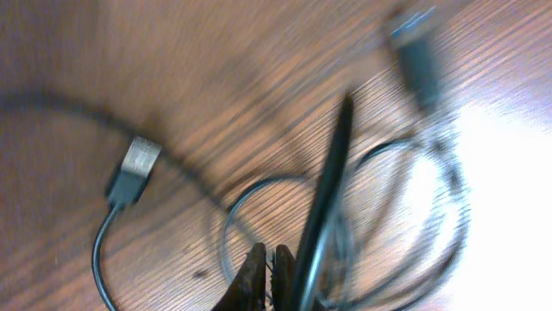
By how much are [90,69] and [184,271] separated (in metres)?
0.108

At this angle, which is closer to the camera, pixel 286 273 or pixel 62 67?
pixel 286 273

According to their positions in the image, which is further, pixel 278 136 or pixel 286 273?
pixel 278 136

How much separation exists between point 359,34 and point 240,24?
0.052 meters

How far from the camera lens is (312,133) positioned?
13.0cm

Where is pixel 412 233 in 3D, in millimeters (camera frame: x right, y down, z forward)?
(69, 39, 138)

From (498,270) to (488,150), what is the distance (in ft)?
0.207

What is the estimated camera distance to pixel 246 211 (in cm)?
13.8

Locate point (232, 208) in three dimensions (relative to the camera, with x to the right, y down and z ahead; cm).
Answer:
(-2.0, 2.6, 13.7)

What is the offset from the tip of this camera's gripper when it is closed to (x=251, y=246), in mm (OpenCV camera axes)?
(-11, 11, 46)

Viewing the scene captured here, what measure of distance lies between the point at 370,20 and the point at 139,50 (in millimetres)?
103

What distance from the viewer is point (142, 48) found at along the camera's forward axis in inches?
4.93

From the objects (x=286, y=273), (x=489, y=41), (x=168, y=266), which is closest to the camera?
(x=286, y=273)

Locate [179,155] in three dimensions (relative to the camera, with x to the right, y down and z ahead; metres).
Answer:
(-0.045, 0.000, 0.133)

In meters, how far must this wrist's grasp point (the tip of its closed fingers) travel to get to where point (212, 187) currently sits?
0.054

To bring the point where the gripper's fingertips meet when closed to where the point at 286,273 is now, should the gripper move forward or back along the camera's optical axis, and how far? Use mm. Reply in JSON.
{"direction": "back", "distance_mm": 25}

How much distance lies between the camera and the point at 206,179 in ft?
0.443

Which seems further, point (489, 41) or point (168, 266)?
point (168, 266)

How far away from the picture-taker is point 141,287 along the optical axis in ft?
0.481

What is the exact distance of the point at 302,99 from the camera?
0.127 m

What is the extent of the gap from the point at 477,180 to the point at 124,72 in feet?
0.566

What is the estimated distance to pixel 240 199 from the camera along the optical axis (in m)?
0.137

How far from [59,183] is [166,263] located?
0.217 feet

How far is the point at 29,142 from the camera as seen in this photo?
0.441 ft

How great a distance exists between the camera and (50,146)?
0.441 ft

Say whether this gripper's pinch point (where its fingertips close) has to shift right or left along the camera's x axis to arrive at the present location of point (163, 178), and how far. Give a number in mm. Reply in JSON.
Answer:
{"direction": "left", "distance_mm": 53}

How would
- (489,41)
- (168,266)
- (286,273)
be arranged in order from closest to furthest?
(286,273)
(489,41)
(168,266)
